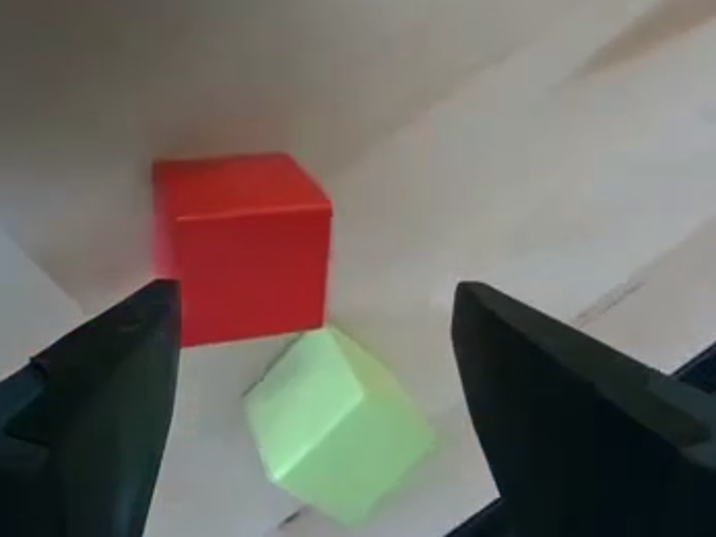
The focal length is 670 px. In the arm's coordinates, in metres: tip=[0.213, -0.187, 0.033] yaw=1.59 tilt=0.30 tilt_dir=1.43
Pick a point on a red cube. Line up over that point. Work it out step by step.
Red cube: at (240, 242)
Going straight down, the gripper lands at: (289, 258)
Offset right in the image ~ -0.010 m
Offset up in the image ~ 0.005 m
Image right, in the arm's axes = (cos(yaw), sin(yaw)) = (cos(1.59), sin(1.59)) = (-0.019, 1.000)
Image up, in the arm's axes = (-sin(yaw), cos(yaw)) = (-1.000, -0.019)
Move = offset right * image right + offset up * image up = -0.010 * (-0.019, 1.000) + 0.005 * (-1.000, -0.019) = (-0.005, -0.010) m
New position = tip + move = (0.213, -0.187) + (-0.005, -0.010) = (0.208, -0.197) m
Distance to move = sqrt((-0.005)**2 + (-0.010)**2) = 0.011 m
Lined up before moving (within 0.02 m)? 0.011 < 0.02, so yes
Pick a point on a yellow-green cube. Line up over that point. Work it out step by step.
Yellow-green cube: at (337, 426)
Going straight down, the gripper lands at: (289, 258)
Offset right in the image ~ 0.010 m
Offset up in the image ~ -0.042 m
Image right, in the arm's axes = (cos(yaw), sin(yaw)) = (cos(1.59), sin(1.59)) = (-0.019, 1.000)
Image up, in the arm's axes = (-sin(yaw), cos(yaw)) = (-1.000, -0.019)
Move = offset right * image right + offset up * image up = 0.010 * (-0.019, 1.000) + (-0.042) * (-1.000, -0.019) = (0.042, 0.011) m
New position = tip + move = (0.213, -0.187) + (0.042, 0.011) = (0.255, -0.176) m
Distance to move = sqrt(0.042**2 + 0.011**2) = 0.043 m
Lined up before moving (within 0.02 m)? 0.043 >= 0.02, so no
